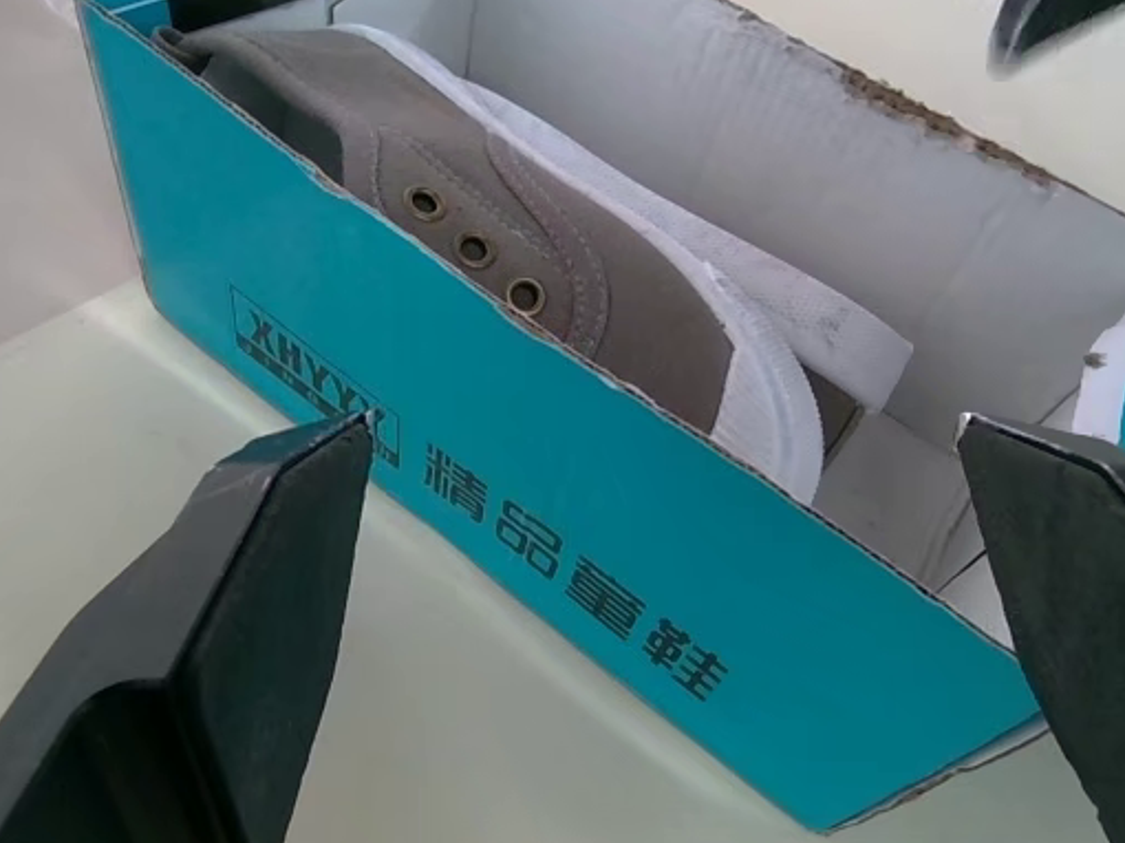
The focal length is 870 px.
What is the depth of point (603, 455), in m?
0.152
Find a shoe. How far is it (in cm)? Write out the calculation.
Location: (393, 129)
Edges: (263, 31), (821, 438)
Size in the image = √((821 − 263)² + (438 − 31)²) = 691 px
True size ≈ 15.7 cm
Distance = focal length × true size / size in the image = 870 × 15.7 / 691 = 19.8 cm
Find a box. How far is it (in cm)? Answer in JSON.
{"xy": [786, 630], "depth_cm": 15.1}
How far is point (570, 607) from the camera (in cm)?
19.3
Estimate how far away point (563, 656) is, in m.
0.203
